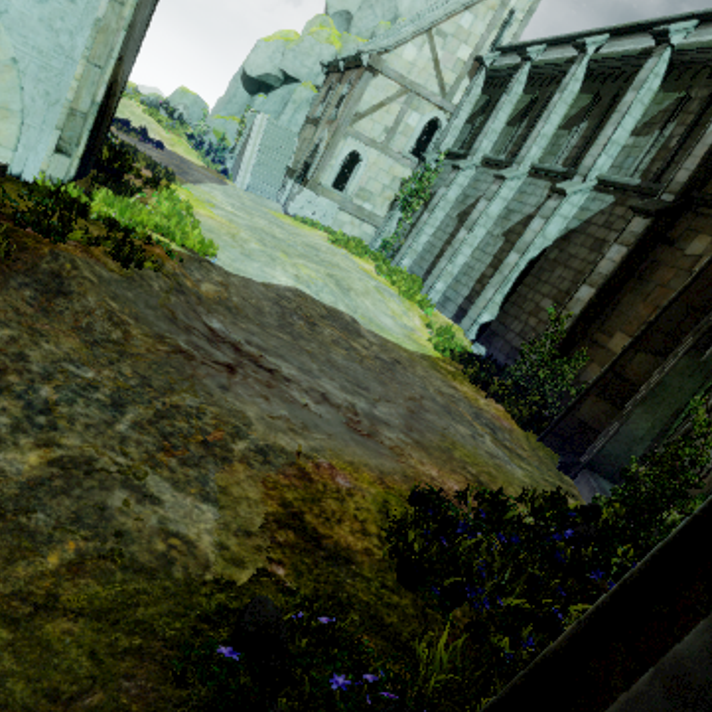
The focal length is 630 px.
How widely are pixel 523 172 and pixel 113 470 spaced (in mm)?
20515

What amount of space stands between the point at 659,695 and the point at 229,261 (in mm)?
12668

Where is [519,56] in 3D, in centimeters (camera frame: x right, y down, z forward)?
(590, -1122, 2521)

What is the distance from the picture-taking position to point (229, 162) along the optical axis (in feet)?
116

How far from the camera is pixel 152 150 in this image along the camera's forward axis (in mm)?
27045

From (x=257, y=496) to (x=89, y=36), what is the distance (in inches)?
281

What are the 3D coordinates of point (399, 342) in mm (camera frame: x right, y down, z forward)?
(900, -307, 14941)

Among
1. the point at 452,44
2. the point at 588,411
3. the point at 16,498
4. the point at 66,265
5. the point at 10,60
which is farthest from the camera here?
the point at 452,44

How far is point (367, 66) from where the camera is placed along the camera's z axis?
27484mm

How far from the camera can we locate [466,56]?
93.9 feet

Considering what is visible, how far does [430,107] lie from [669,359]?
2073 centimetres

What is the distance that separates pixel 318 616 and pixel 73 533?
1.70 metres

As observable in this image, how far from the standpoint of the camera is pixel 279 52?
135ft

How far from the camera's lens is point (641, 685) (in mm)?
775

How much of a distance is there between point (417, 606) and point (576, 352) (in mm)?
11737

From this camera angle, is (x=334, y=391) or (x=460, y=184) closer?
(x=334, y=391)

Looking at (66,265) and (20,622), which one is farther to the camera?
(66,265)

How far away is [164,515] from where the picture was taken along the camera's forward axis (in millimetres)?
4280

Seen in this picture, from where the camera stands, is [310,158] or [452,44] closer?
[452,44]

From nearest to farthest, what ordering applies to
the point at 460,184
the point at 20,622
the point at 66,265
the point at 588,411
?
the point at 20,622
the point at 66,265
the point at 588,411
the point at 460,184

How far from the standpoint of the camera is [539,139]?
22173 millimetres

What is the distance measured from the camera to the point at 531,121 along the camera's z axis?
2380 centimetres

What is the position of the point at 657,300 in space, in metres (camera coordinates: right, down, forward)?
(6.50, -1.21, 15.34)
